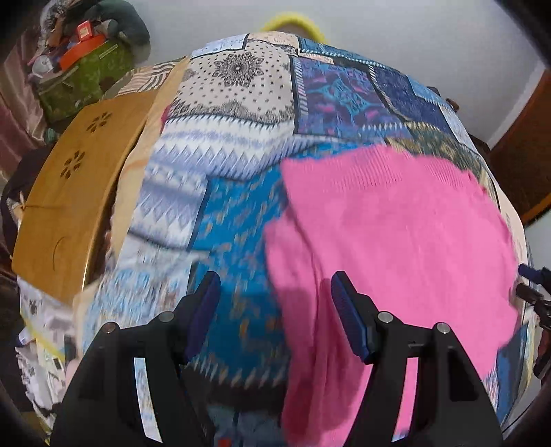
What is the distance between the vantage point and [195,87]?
315mm

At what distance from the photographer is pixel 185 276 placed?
18.2 centimetres

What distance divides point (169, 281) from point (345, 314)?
0.161m

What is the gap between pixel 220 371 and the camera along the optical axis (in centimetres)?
12.7

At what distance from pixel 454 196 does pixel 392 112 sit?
250 mm

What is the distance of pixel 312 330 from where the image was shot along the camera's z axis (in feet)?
0.398

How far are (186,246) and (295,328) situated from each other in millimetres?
172

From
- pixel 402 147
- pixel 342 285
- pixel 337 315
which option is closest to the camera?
pixel 342 285

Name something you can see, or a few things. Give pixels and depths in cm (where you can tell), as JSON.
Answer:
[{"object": "pink cloth", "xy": [396, 223], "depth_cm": 15.5}, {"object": "patchwork bed cover", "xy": [241, 144], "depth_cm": 30.5}, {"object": "wooden board", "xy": [69, 206]}]

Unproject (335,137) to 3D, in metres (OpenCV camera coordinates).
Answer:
(0.086, -0.120, 0.277)

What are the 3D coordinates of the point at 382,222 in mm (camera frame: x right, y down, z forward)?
(87, 1, 157)

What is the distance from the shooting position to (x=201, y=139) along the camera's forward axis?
281 mm

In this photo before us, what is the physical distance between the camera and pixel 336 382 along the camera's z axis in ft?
0.328

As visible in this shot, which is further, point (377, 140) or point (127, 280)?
point (377, 140)

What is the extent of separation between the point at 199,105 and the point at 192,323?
34.7 cm

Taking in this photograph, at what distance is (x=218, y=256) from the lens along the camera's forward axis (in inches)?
8.19

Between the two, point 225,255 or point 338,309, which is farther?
point 225,255

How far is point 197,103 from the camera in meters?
0.304
